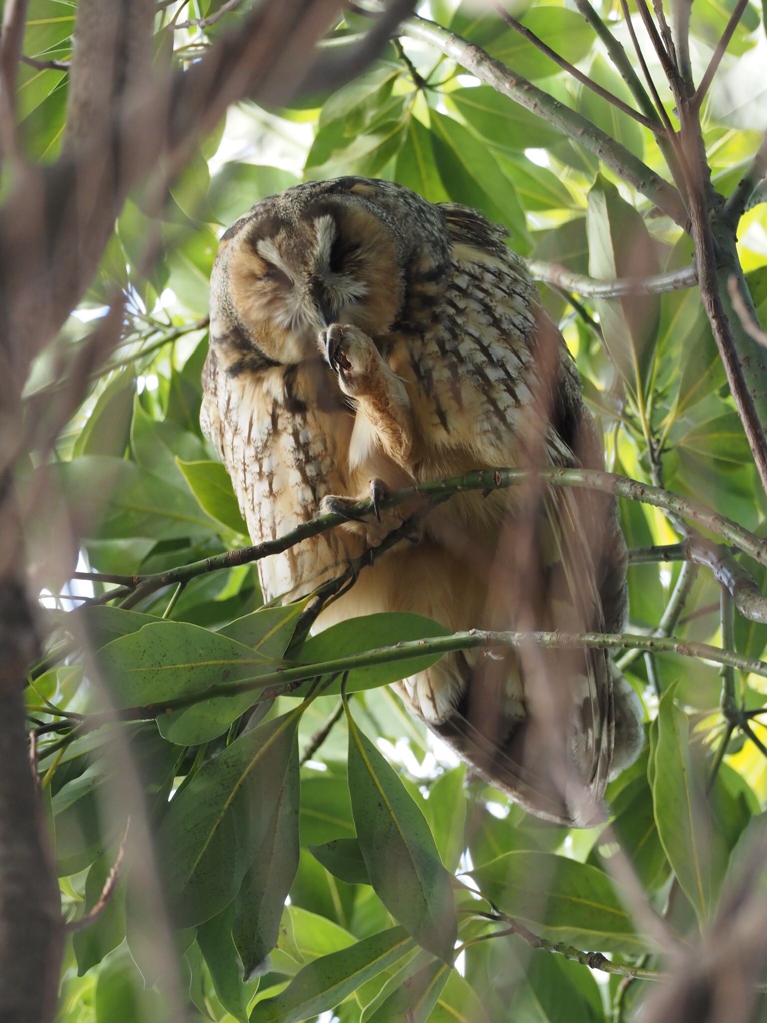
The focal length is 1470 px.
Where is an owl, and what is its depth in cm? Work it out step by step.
Location: (405, 407)
Edges: (287, 193), (599, 811)
Apparent size = sqrt((599 - 287)^2 + (811 - 193)^2) = 692 px
Physical size: about 38.7 cm
Depth = focal length * physical size / apparent size = 1470 * 38.7 / 692 = 82.2 cm
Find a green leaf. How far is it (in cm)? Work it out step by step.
Location: (400, 849)
Edges: (347, 706), (447, 962)
Apparent size = sqrt((447 - 347)^2 + (962 - 706)^2) = 275 px
Physical size: about 11.9 cm
Depth = focal length * physical size / apparent size = 1470 * 11.9 / 275 = 63.6 cm
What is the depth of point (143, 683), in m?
0.598
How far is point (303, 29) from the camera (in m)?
0.415
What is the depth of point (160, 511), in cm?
87.3
